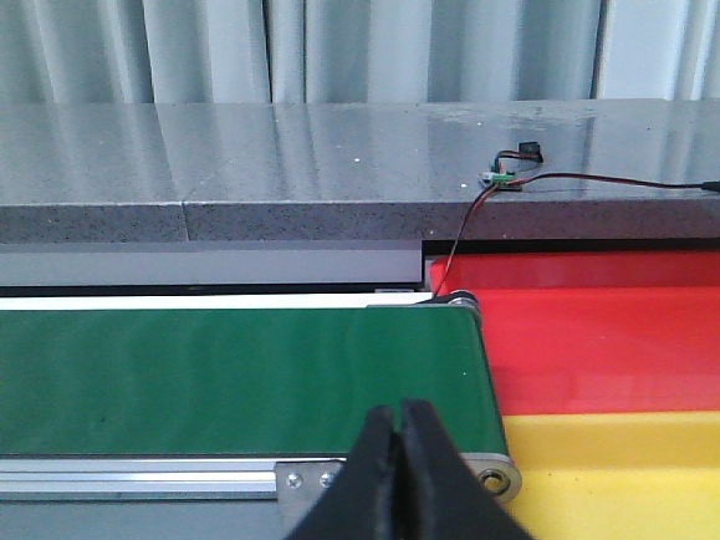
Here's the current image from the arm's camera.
How much space is there between your fingertips and the yellow plastic tray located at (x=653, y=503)?
=> Approximately 28.5 cm
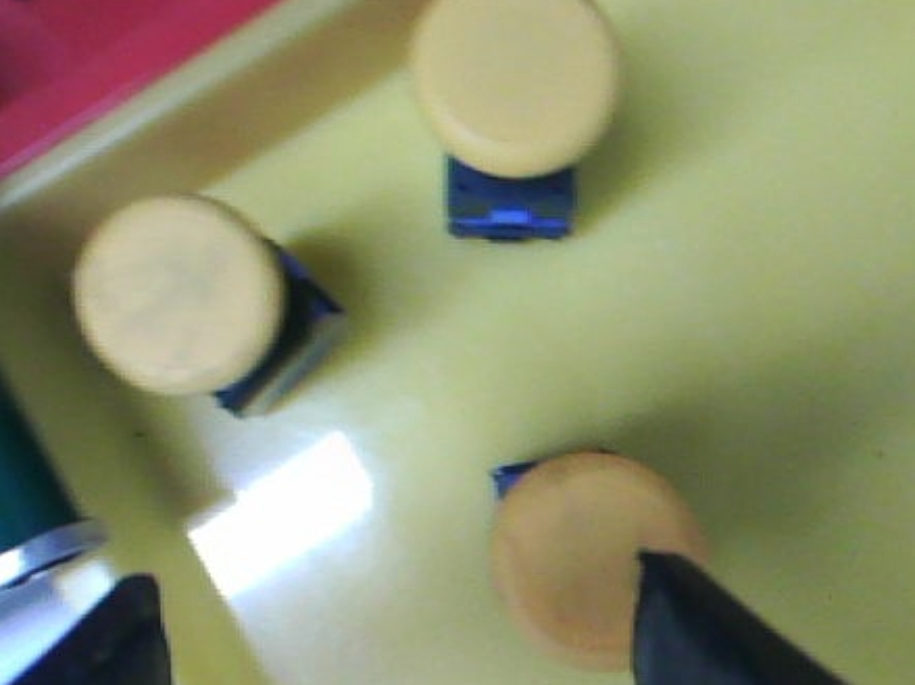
How much space is there between your fingertips and the yellow tray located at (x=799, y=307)?
=> Approximately 17.5 cm
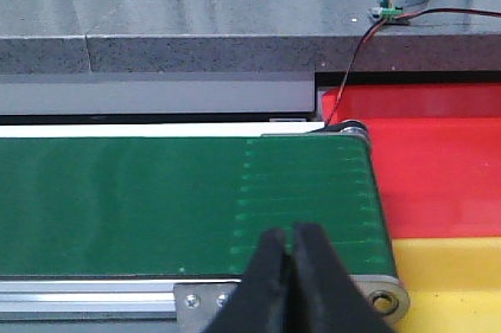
How much space is there between your fingertips and the red plastic tray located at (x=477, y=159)?
=> Approximately 43.9 cm
